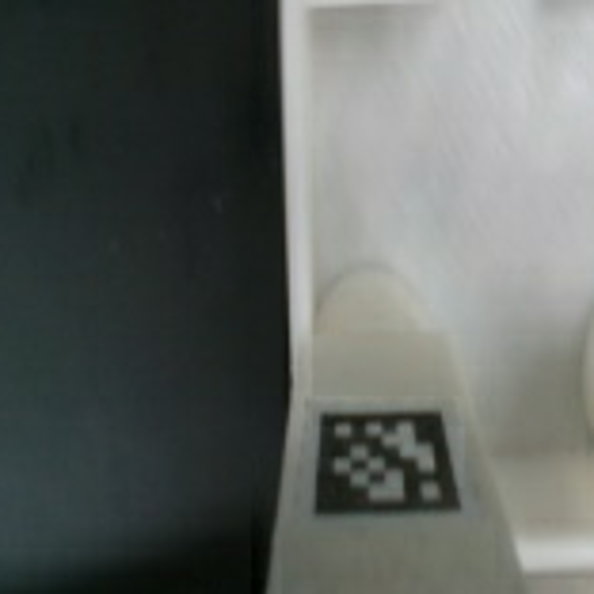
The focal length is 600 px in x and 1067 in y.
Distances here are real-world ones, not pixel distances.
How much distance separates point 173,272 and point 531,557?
9.5 cm

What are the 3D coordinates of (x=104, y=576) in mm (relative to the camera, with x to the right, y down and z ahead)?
(-54, 45, 174)

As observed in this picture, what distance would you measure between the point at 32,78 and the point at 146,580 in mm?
80

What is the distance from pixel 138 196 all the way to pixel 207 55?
0.027m

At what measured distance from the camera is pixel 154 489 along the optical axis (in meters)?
0.168

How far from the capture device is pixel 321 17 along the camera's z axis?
143 mm

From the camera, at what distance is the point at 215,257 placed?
15.6cm

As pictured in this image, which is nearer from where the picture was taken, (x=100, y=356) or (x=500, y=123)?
(x=500, y=123)

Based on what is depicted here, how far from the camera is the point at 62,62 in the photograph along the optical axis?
0.153 meters

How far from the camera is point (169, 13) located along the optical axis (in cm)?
14.8

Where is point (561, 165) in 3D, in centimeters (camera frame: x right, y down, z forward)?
(6.3, -1.8, 14.0)

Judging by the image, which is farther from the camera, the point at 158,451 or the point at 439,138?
the point at 158,451

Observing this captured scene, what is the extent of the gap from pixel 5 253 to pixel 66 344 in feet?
0.064

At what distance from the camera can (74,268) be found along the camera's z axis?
161 mm

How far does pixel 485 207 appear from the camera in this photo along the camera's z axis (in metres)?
0.144

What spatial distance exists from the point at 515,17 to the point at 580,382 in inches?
2.16

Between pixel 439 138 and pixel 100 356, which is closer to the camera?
pixel 439 138

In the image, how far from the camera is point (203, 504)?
0.167 metres

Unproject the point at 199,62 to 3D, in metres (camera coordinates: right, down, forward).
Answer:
(-0.023, -0.032, 0.149)

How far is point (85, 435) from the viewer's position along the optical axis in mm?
168
